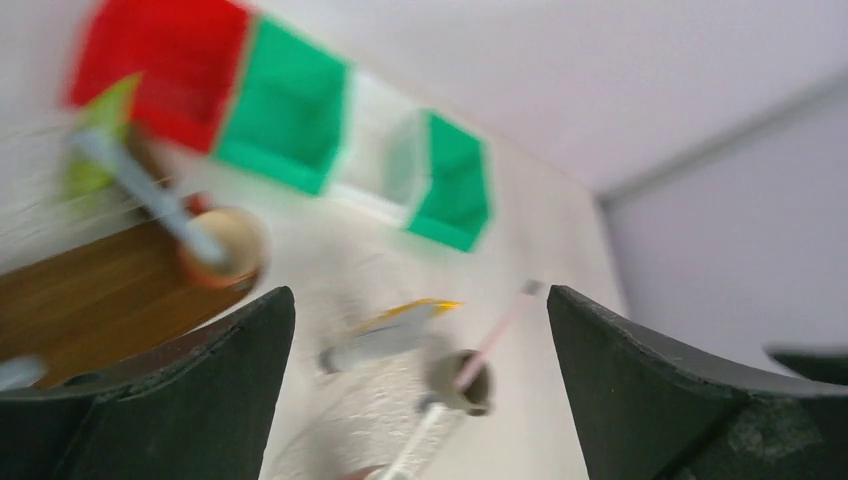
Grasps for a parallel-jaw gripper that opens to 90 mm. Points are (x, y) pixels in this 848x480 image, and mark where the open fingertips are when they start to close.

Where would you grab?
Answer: [[455, 348], [472, 422]]

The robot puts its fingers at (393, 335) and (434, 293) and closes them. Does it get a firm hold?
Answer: No

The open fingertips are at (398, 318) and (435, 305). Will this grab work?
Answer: No

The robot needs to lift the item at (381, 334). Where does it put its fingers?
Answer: [[390, 361], [428, 294]]

